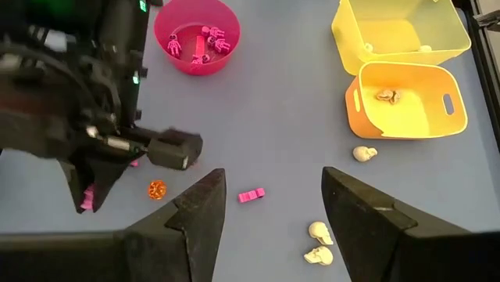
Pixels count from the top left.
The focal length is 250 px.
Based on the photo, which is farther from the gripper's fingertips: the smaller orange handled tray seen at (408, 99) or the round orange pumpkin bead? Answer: The smaller orange handled tray
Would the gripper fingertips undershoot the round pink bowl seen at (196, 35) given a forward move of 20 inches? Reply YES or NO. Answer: NO
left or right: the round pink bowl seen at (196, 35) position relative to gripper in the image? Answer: Left
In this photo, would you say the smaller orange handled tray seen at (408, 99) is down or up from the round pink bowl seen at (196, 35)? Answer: Down
